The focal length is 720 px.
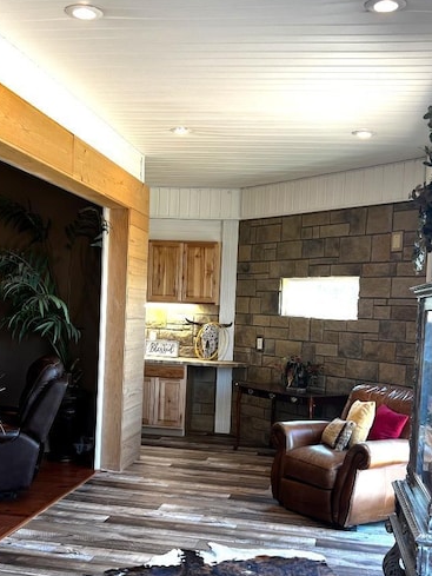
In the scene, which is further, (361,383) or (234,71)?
(361,383)

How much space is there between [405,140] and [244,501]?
310 cm

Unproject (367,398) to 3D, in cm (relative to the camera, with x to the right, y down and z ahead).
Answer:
(120, 88, 567)

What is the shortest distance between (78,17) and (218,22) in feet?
2.21

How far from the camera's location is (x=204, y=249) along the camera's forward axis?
8.41 meters

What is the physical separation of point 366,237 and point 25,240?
3.40 m

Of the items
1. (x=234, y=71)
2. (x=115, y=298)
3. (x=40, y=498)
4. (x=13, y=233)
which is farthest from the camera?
(x=13, y=233)

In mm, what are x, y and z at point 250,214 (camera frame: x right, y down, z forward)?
(382, -810, 8290)

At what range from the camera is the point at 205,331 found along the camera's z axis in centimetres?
839

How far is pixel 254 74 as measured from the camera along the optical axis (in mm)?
4407

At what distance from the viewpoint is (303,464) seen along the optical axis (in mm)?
5173

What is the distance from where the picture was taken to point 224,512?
511cm

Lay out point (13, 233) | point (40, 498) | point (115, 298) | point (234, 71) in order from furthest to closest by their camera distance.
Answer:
point (13, 233) → point (115, 298) → point (40, 498) → point (234, 71)

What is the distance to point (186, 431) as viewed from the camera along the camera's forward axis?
8.32m

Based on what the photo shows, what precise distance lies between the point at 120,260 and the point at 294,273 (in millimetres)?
2273

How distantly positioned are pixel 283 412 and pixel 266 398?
0.26 metres

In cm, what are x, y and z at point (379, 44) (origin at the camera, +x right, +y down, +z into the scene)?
(82, -122, 384)

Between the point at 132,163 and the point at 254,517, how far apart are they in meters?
3.26

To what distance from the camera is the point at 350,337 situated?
6.99 metres

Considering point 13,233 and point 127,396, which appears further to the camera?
point 13,233

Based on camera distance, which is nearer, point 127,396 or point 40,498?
point 40,498

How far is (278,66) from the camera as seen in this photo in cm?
424

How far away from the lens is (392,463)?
16.1ft
